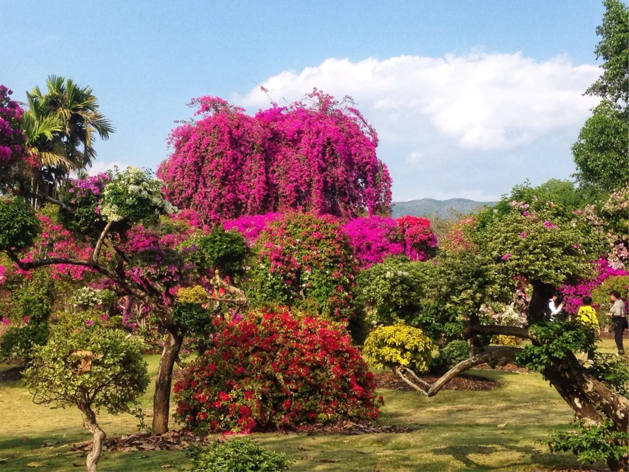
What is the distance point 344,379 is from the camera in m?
12.7

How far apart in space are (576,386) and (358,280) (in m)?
10.4

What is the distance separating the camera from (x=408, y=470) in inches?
336

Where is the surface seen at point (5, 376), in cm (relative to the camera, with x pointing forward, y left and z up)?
(2084, 964, -438)

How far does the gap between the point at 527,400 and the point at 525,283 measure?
26.1 feet

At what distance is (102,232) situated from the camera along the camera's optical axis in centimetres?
1119

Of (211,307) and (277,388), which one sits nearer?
(277,388)

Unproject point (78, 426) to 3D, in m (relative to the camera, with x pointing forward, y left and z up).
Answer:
(14.14, 4.99, -4.04)

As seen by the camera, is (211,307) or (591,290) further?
(591,290)

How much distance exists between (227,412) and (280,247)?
7.57 m

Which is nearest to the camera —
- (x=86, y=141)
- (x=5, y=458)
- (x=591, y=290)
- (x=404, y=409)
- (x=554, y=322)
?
(x=554, y=322)

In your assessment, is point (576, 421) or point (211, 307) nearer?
point (576, 421)

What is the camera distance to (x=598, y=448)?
25.9ft

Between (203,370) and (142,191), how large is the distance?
379 centimetres

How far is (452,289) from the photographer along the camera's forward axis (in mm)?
8492

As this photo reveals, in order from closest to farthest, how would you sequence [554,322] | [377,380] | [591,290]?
1. [554,322]
2. [377,380]
3. [591,290]

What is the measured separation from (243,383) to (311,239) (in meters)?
7.51

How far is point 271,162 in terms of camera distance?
31.0m

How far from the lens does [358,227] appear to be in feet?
90.5

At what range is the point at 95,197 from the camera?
1109 cm

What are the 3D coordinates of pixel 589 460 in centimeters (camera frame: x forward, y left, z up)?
(856, -352, -288)

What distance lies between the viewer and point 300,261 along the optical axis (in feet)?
62.1

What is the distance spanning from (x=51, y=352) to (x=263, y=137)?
72.7ft
